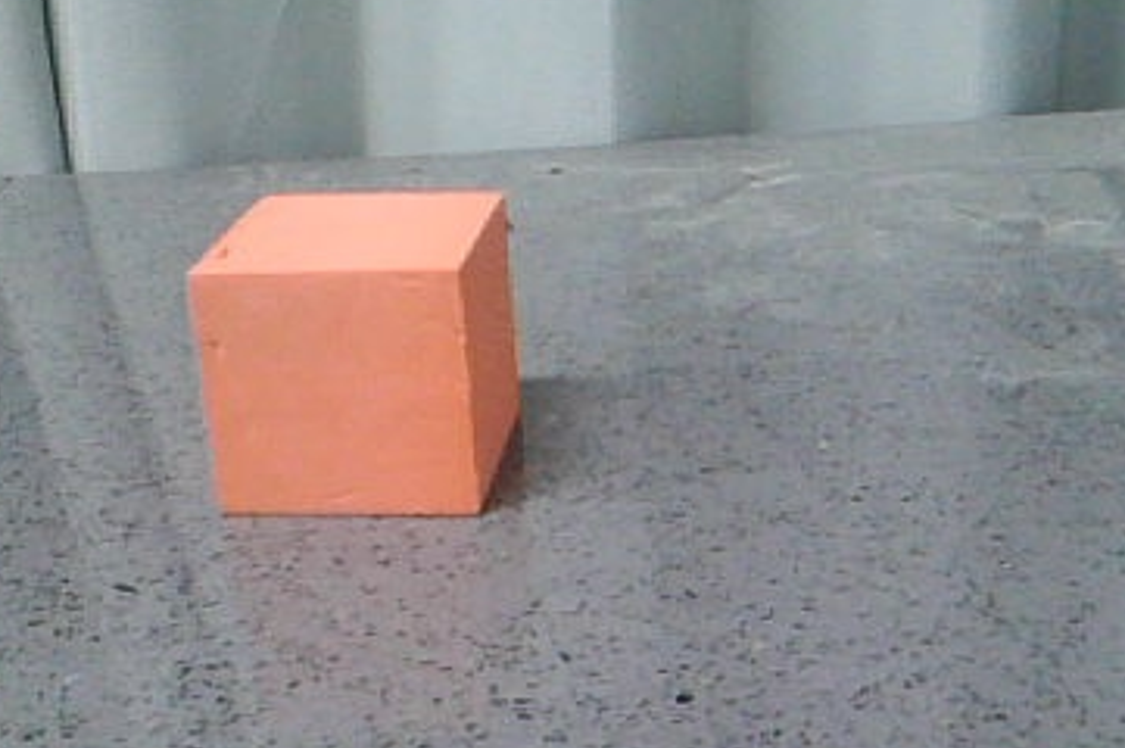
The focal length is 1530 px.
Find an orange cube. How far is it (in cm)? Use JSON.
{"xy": [356, 328], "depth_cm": 33.2}
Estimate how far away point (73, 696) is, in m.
0.291
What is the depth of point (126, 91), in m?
0.634
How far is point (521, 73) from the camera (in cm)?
65.0
